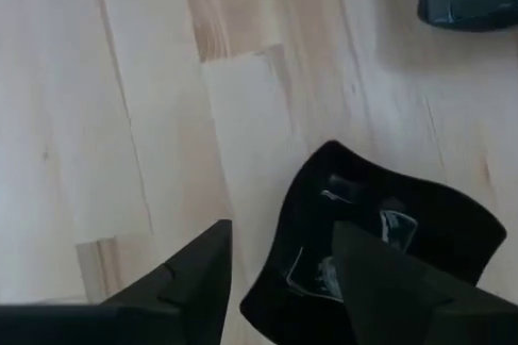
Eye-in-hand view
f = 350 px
Quick one: lateral offset from the jaws to the glossy dish at (444, 229), in cm?
7 centimeters right.
The glossy dish at (444, 229) — depth, in cm?
14 centimeters.
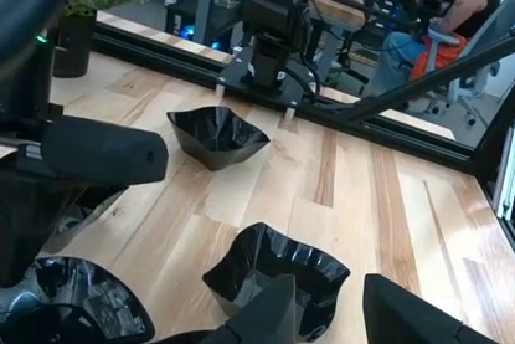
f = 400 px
Quick one: lateral offset from the jaws to the scalloped plate at (273, 266), in cm?
3 centimeters left.
The scalloped plate at (273, 266) — depth, in cm?
32 centimeters.
